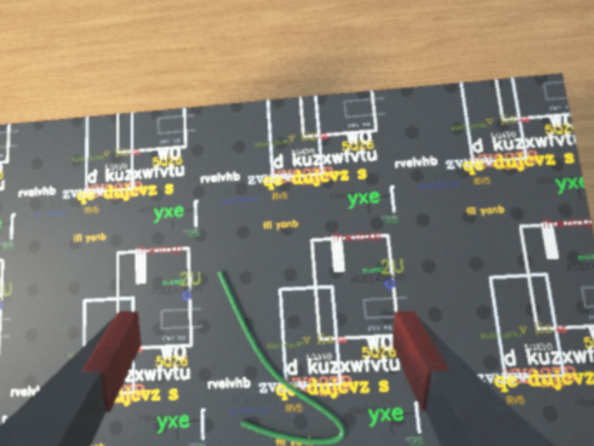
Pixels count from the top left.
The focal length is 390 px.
1. How far is the surface at (x=357, y=369) from me, looking through this camera?
About 15.8 inches.
2. Which is the more faraway one, the surface at (x=213, y=147) or the surface at (x=93, y=6)?
The surface at (x=93, y=6).
3. The surface at (x=319, y=67) is how far from the camera?
About 46.3 inches.
4. Estimate the camera's range to the surface at (x=106, y=45).
About 47.1 inches.
5. I'd like the distance from the camera to the surface at (x=316, y=236).
About 16.0 inches.
